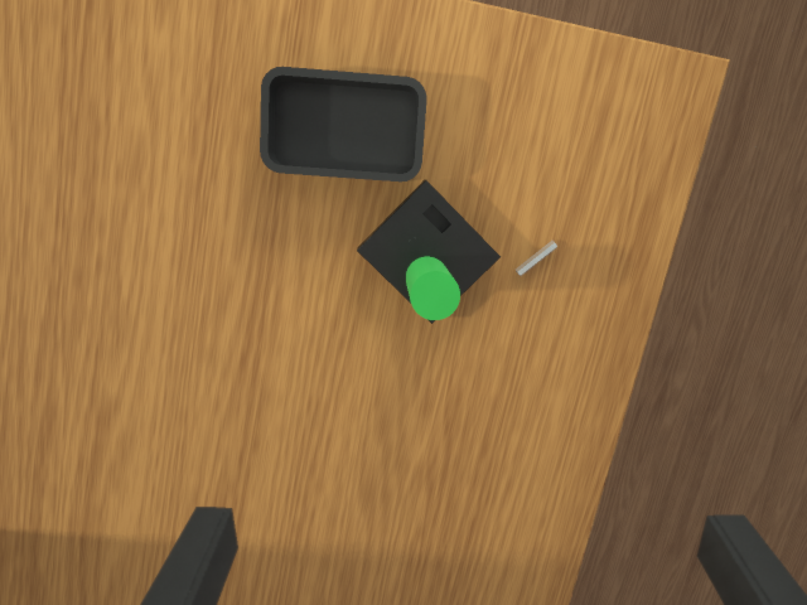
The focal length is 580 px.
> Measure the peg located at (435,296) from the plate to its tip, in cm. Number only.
6
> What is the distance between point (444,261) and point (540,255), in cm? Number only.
7
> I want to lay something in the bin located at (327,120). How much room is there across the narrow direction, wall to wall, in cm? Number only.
5
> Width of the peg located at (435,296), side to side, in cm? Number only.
3
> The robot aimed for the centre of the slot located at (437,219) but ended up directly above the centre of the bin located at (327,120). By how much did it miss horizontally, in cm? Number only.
8
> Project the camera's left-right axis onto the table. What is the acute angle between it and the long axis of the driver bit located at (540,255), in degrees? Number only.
39
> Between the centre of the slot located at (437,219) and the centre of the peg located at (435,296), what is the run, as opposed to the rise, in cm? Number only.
4
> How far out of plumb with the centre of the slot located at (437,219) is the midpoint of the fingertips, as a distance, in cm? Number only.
5
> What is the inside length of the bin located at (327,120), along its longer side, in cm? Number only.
9
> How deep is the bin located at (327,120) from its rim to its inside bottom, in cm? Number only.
2
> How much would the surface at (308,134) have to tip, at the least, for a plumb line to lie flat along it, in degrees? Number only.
90
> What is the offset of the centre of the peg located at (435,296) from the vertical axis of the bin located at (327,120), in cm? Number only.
11
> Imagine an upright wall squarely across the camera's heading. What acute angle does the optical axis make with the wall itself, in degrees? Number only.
13
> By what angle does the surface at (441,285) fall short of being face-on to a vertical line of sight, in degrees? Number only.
0
